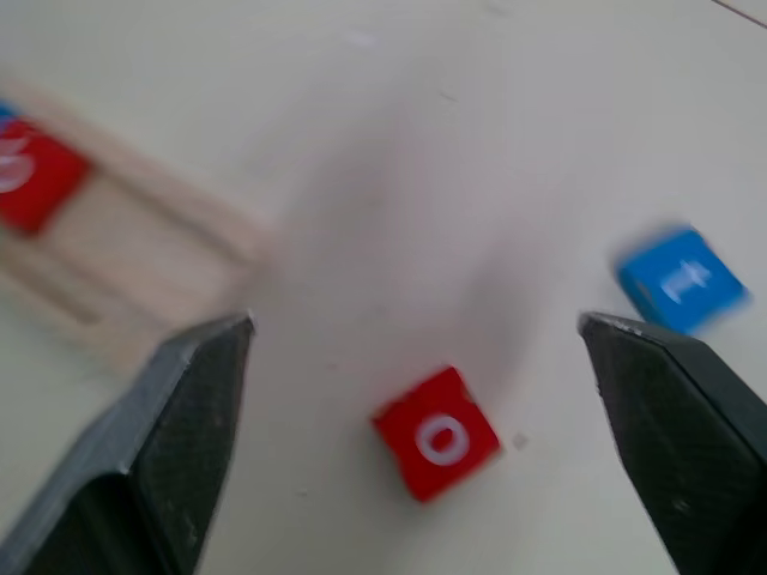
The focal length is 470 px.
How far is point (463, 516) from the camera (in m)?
0.137
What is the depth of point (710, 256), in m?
0.154
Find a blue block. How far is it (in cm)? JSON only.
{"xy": [675, 280], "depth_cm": 15.3}
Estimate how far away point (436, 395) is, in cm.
14.0
